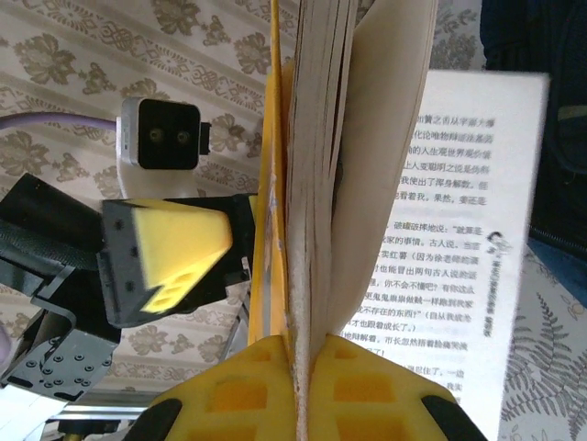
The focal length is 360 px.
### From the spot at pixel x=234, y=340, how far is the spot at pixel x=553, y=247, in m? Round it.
0.60 m.

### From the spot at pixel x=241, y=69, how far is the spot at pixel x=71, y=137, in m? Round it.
0.29 m.

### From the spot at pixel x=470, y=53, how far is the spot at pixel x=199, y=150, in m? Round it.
0.34 m.

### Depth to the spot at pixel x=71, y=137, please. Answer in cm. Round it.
53 cm.

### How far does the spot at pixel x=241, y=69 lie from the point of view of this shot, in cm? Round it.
60 cm.

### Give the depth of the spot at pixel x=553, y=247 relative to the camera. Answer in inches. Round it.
10 in.

